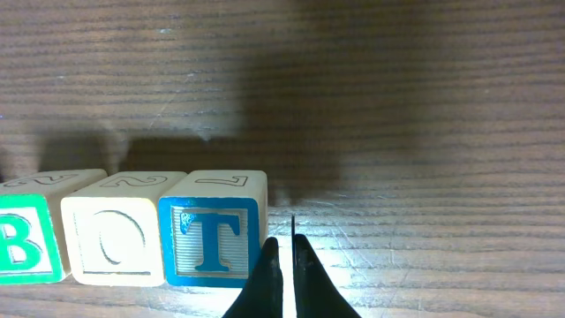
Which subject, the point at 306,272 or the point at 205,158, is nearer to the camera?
the point at 306,272

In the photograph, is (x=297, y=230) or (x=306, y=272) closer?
(x=306, y=272)

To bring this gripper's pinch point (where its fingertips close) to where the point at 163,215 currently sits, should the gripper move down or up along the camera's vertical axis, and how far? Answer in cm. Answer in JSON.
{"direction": "up", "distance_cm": 1.8}

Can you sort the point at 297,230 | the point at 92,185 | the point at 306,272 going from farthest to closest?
the point at 297,230 → the point at 92,185 → the point at 306,272

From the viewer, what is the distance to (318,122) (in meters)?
0.11

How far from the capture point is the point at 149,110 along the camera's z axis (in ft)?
0.36

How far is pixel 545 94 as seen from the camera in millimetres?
101

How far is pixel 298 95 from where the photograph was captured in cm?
10.5

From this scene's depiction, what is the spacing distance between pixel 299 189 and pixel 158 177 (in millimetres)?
53

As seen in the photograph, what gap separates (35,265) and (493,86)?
6.50 inches

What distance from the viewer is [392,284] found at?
0.12 meters

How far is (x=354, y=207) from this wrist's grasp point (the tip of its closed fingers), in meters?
0.04

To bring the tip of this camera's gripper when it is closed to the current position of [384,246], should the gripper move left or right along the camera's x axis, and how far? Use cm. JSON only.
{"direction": "right", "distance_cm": 4.3}

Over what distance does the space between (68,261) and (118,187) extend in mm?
29

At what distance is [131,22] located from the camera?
4.04 inches

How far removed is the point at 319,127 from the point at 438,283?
82 millimetres

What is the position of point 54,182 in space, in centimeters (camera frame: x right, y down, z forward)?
(-7.7, 0.8, 9.7)

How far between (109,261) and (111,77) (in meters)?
0.07

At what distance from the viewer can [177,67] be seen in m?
0.10

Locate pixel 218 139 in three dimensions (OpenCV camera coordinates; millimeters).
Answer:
(-23, -7, 110)

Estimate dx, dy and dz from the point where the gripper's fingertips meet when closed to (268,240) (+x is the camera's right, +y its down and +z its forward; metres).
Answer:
(-0.003, -0.009, -0.004)

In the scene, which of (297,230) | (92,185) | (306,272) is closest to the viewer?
(306,272)

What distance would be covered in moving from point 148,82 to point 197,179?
4.2 centimetres

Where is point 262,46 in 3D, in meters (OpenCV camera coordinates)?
(-0.006, -0.040, 0.102)

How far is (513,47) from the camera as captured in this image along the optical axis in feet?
0.32

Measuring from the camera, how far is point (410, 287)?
0.389 ft
